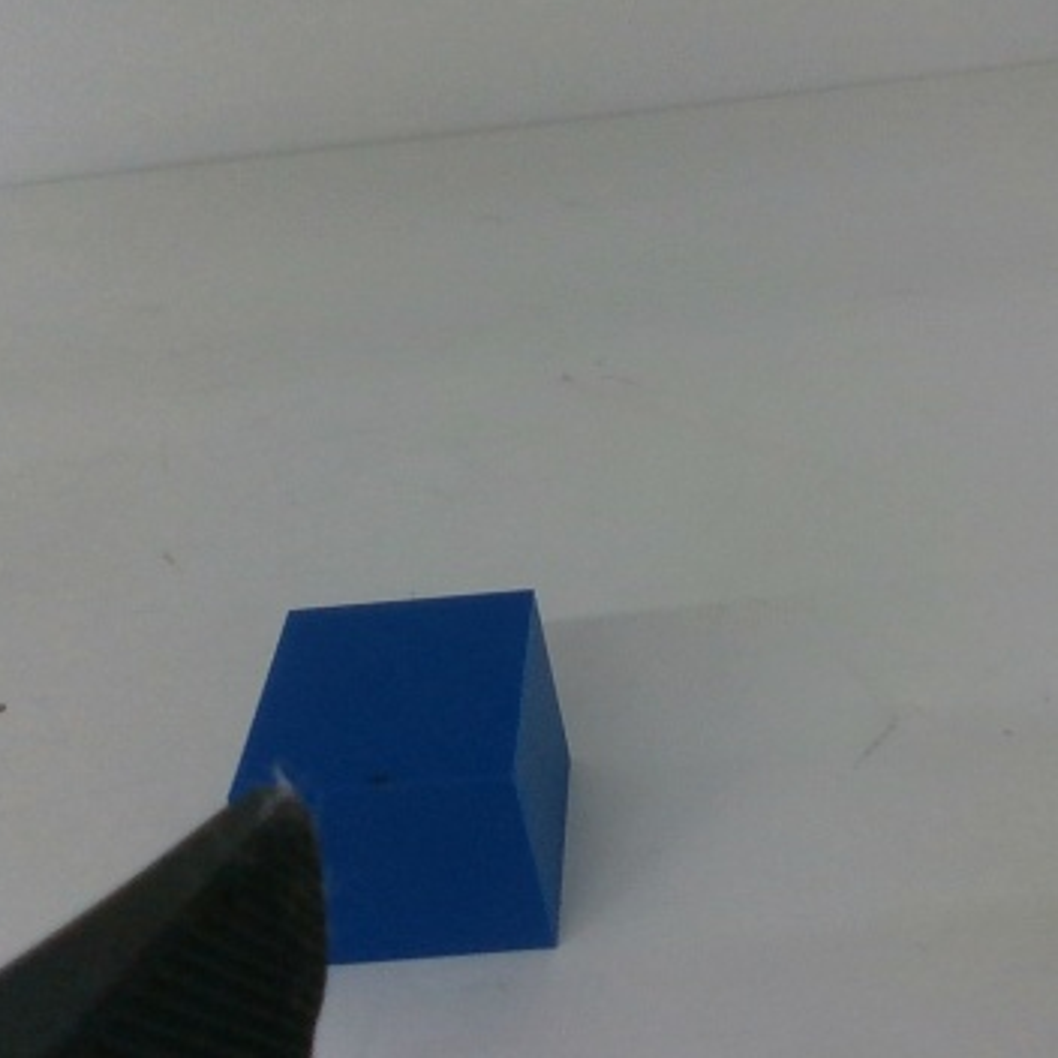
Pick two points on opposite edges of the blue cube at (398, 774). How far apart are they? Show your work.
Real size ≈ 7.1 cm
Endpoints: (384, 602), (413, 958)
Size in pixels = √((413 - 384)² + (958 - 602)²) = 357 px
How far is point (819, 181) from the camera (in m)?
0.54
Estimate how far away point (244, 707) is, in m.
0.34
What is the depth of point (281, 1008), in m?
0.10
